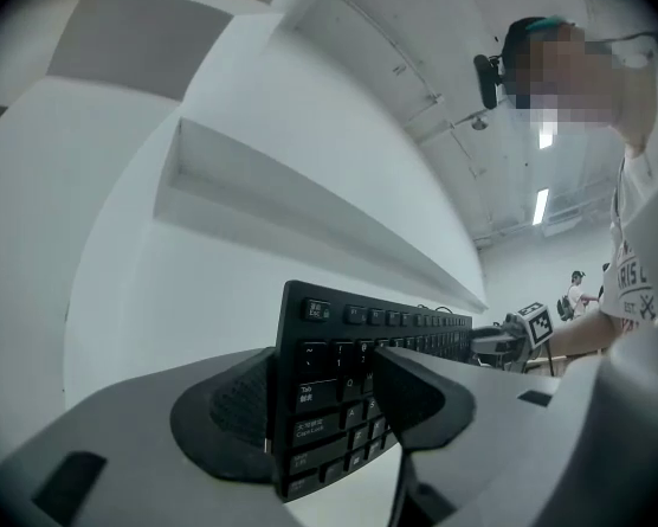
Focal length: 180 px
Q: How far apart, point to point, are pixel (434, 262) and the long white shelf at (303, 213)?
A: 760 millimeters
Q: How far apart, point to point, are pixel (349, 143) and pixel (357, 288)?
A: 547 millimeters
Q: How far apart, point to point, are pixel (385, 184) and pixel (307, 354)?
A: 756 millimeters
Q: How far apart, point to point, are pixel (168, 309) and pixel (265, 313)?
A: 218 millimeters
Q: State how much farther from the camera pixel (434, 262) is than pixel (265, 313).
A: 474 millimeters
Q: which is deeper pixel (168, 309) or the long white shelf at (303, 213)
A: the long white shelf at (303, 213)
Q: How far does the camera sit from pixel (385, 184)?
A: 694 millimeters
